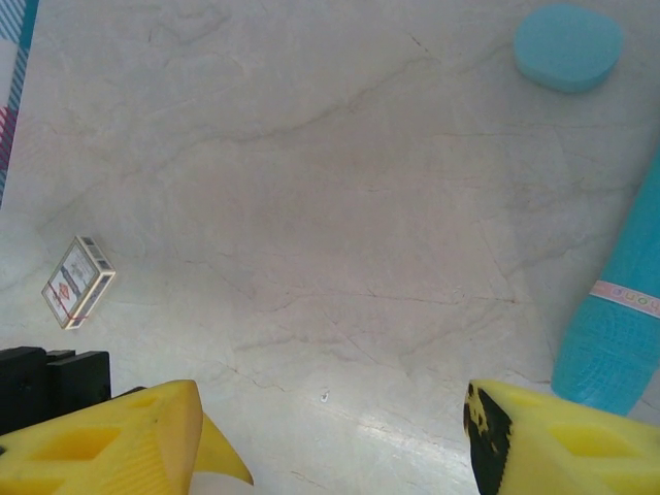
If the small printed box at x=77, y=281 were knocked straight sideways toward the closer of the photo's left and right edges, which edge would it head for, right or left? -> Left.
If someone accidentally deleted half the image and the light blue oval case at x=566, y=46 survived, which half went, right or left? -> Left.
